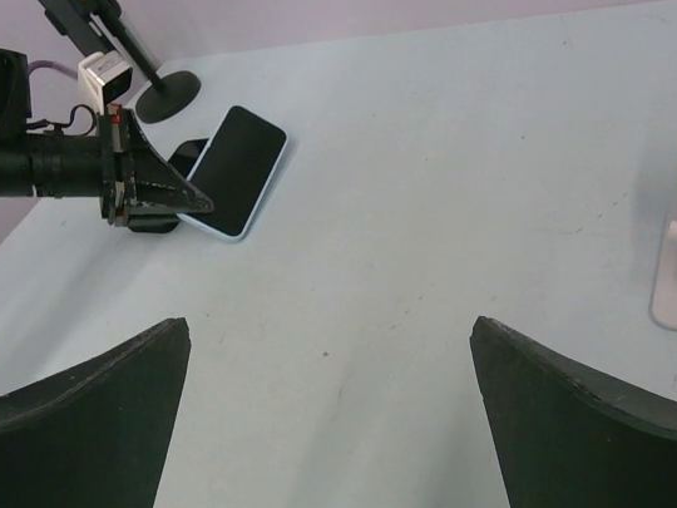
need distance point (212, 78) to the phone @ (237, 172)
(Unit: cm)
Approx. 30.6 centimetres
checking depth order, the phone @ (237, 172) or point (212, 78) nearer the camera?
The phone @ (237, 172)
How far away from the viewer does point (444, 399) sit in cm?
Approx. 32.5 centimetres
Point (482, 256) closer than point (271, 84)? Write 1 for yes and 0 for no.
1
